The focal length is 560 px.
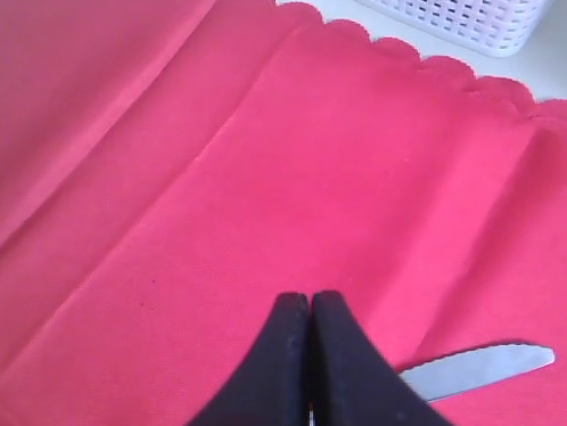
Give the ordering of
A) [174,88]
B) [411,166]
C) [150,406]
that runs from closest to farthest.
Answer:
[150,406]
[411,166]
[174,88]

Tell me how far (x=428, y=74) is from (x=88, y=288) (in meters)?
0.226

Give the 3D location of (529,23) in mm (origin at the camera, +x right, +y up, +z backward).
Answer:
(140, 108, -312)

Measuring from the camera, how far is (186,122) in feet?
1.091

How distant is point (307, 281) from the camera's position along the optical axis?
0.929 feet

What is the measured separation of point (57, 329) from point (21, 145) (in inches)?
4.69

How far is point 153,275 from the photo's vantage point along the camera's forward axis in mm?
294

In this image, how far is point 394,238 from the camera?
11.21 inches

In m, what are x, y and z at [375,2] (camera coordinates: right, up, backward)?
(0.060, 0.137, -0.357)

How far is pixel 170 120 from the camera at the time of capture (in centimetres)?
33.4

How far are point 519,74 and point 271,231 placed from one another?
0.177 meters

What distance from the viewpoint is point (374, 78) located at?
0.332 metres

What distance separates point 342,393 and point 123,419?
212 mm

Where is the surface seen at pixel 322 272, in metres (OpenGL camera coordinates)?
(0.020, -0.030, -0.284)

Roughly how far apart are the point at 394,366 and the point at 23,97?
0.273 meters

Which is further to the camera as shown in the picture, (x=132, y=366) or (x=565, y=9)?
(x=565, y=9)

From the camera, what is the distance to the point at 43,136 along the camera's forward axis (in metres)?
0.339

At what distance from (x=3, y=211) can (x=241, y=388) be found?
0.922 ft

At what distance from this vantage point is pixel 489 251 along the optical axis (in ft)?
0.907

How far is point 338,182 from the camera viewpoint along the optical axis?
30.2 cm

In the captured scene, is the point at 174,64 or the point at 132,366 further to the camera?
the point at 174,64

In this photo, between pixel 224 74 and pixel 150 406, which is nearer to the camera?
pixel 150 406

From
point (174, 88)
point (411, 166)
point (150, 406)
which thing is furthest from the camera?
point (174, 88)
